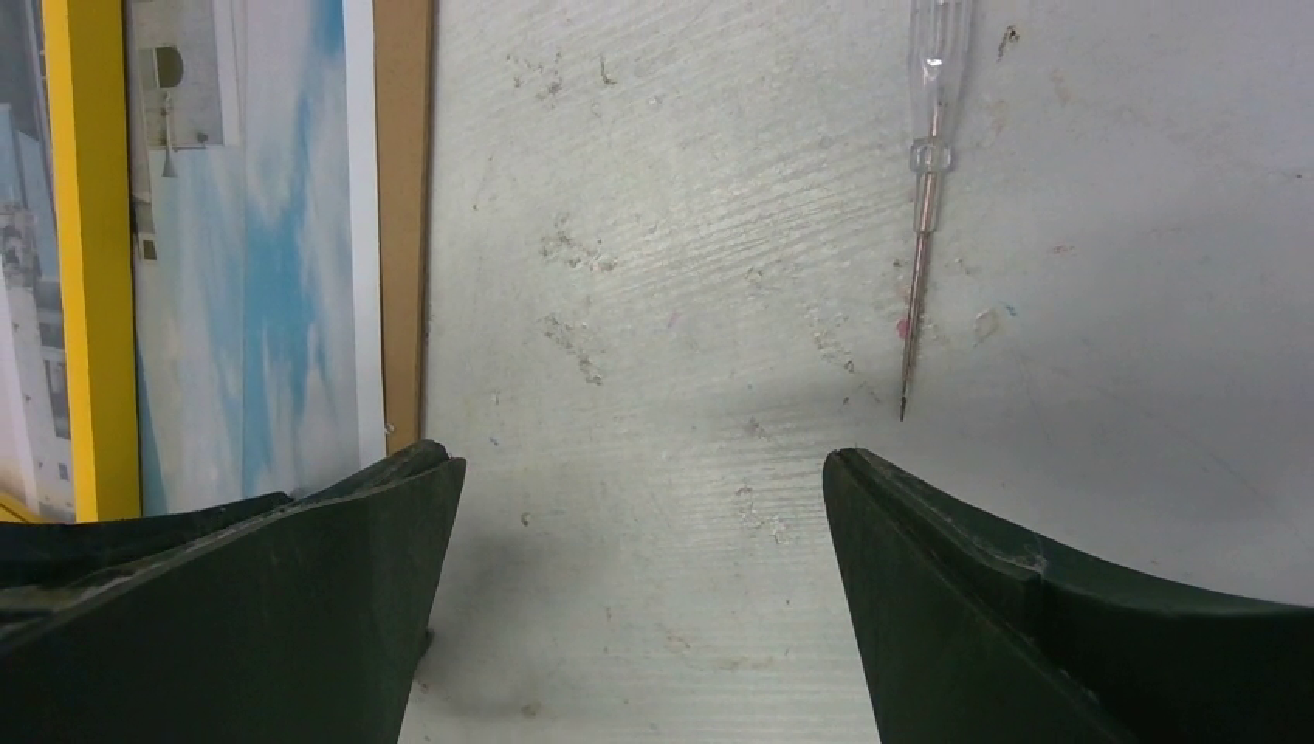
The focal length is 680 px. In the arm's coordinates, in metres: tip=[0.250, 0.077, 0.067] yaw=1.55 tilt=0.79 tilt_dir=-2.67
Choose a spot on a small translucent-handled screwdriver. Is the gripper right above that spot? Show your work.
Small translucent-handled screwdriver: at (945, 62)
Where the gripper would land: (731, 393)
Error right in the picture ≈ 0.054 m
Error up in the picture ≈ 0.091 m
Picture right, in the arm's axes = (cos(yaw), sin(yaw)) = (cos(1.55), sin(1.55)) = (0.021, 1.000)
Picture up, in the arm's axes = (-sin(yaw), cos(yaw)) = (-1.000, 0.021)
Move = error right * picture right + error up * picture up = 0.054 * (0.021, 1.000) + 0.091 * (-1.000, 0.021) = (-0.090, 0.056) m
New position = tip + move = (0.250, 0.077) + (-0.090, 0.056) = (0.160, 0.133) m
Distance to move = sqrt((-0.090)^2 + 0.056^2) = 0.106 m
Lined up (within 0.02 m)? 0.106 >= 0.02, so no
